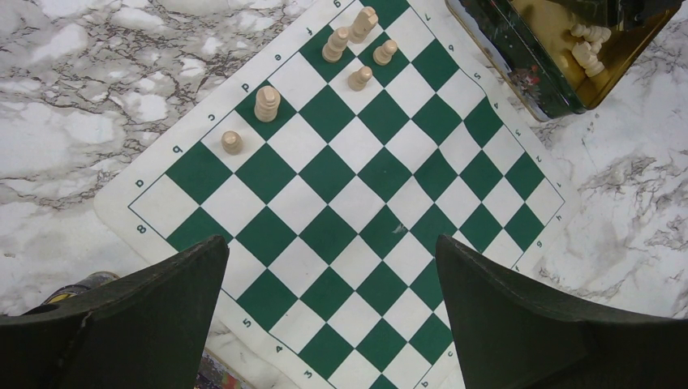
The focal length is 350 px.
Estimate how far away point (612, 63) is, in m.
0.358
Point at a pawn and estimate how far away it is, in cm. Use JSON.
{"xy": [383, 53], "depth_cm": 30.4}
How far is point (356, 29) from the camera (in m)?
0.292
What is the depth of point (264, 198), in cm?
29.2
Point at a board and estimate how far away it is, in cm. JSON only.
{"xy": [400, 162], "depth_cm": 32.3}
